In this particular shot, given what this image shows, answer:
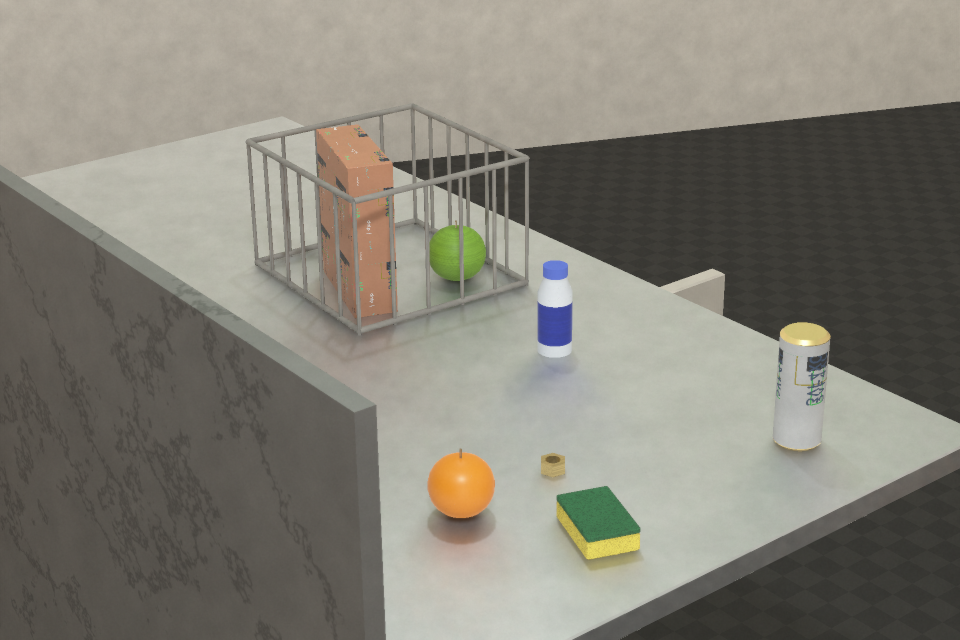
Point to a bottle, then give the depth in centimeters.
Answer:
(555,311), 201.6 centimeters

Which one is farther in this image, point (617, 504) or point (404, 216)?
point (404, 216)

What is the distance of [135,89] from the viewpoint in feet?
15.903

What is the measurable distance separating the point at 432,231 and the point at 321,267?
0.967 feet

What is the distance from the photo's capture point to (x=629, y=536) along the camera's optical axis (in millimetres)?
1641

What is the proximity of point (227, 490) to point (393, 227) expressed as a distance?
666mm

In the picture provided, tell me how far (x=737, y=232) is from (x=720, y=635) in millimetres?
1887

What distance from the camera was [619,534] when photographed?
1.636 meters

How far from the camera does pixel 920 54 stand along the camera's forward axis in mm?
5541

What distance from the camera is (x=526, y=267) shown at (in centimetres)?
222.7

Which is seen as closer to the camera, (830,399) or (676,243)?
(830,399)

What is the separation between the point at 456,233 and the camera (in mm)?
2223

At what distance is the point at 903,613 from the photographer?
2.982 meters

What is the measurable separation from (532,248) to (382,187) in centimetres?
33.7

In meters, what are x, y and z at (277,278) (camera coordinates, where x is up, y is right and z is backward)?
(0.056, -0.273, -2.260)

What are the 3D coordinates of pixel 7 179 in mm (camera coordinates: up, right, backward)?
(144, -486, -1724)

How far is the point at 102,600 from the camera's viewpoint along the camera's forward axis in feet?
5.969

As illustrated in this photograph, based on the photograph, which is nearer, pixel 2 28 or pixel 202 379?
pixel 202 379

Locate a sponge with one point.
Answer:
[598,522]
